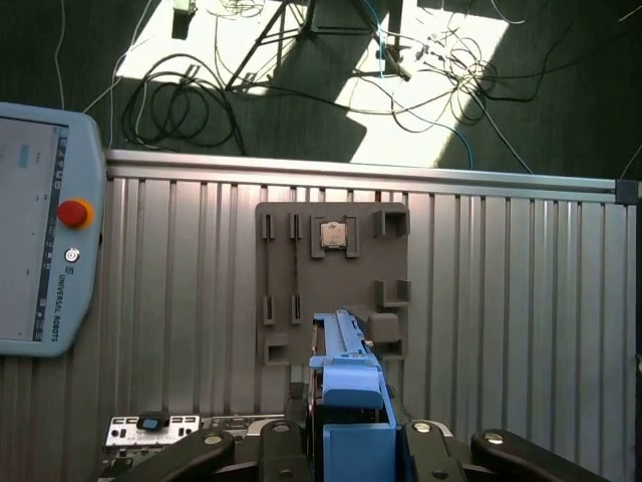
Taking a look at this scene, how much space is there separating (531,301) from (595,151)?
4.306 feet

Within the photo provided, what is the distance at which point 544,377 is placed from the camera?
589mm

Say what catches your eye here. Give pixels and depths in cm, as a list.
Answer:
- disk [346,378]: 11.8 cm
- teach pendant [40,231]: 47.2 cm
- grey fixture plate [332,280]: 54.1 cm

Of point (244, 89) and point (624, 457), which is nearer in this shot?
point (624, 457)

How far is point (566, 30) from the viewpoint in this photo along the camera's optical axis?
1531 mm

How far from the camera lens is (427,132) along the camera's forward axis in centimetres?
147.4

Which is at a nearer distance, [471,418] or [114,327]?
[114,327]

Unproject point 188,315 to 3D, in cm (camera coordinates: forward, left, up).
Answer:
(52.2, 17.5, -9.2)

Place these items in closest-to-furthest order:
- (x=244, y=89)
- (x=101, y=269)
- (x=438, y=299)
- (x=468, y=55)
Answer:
(x=101, y=269) → (x=438, y=299) → (x=244, y=89) → (x=468, y=55)

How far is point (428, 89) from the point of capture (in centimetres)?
147.4

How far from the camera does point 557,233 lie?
0.600 metres

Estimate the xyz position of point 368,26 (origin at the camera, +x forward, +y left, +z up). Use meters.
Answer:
(1.423, -0.172, 0.793)

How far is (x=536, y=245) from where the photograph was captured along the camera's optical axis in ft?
1.948

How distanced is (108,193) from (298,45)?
1.118 meters

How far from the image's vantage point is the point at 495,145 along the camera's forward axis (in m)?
1.505

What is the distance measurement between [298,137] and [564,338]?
3.491ft

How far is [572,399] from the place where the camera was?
1.951ft

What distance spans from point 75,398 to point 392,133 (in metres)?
1.270
